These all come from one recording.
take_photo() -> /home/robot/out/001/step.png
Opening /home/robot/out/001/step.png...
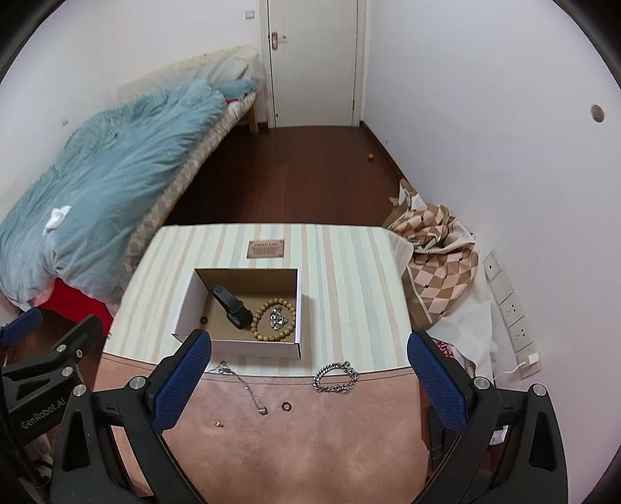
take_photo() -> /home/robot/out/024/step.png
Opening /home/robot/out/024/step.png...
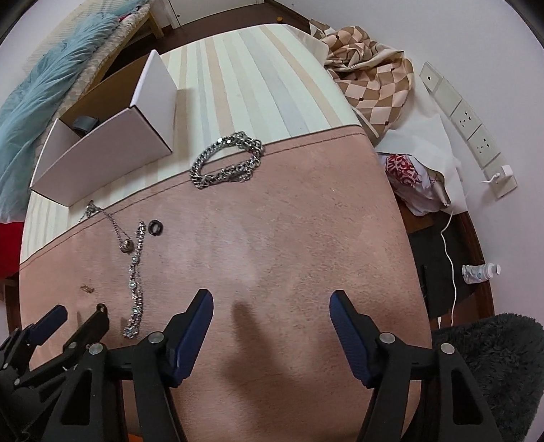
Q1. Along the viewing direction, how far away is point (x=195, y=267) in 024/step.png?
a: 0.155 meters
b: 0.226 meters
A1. a

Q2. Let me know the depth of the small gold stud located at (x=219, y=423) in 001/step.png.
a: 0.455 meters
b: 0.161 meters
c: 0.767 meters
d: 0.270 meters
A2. d

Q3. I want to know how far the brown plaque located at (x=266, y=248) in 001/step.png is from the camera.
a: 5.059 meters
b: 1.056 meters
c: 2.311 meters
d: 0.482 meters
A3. d

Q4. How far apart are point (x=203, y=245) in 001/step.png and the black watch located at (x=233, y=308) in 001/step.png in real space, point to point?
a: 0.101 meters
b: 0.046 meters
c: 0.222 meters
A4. c

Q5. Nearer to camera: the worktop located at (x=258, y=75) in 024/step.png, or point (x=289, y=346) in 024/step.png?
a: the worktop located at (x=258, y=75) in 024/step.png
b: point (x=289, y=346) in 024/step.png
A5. b

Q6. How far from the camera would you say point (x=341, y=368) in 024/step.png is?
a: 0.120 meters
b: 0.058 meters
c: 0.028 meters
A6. a

